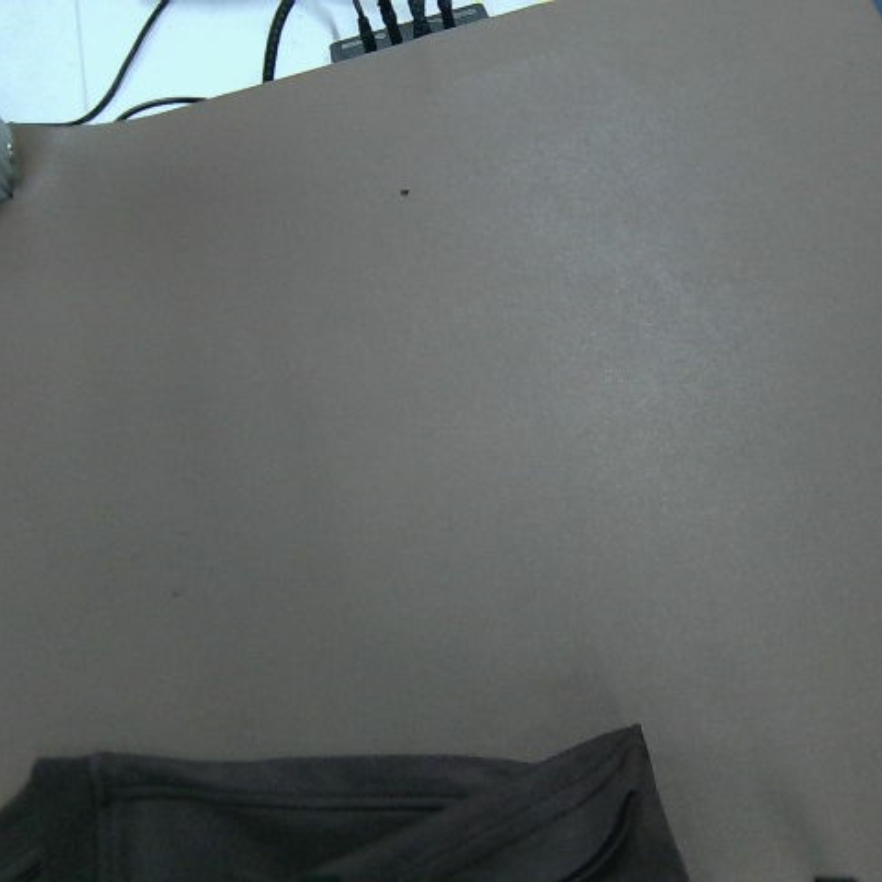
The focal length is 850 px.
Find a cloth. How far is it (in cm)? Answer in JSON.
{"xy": [577, 816], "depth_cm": 24.9}
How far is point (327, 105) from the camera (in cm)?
36.7
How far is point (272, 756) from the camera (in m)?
0.267
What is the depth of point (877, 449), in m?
0.285
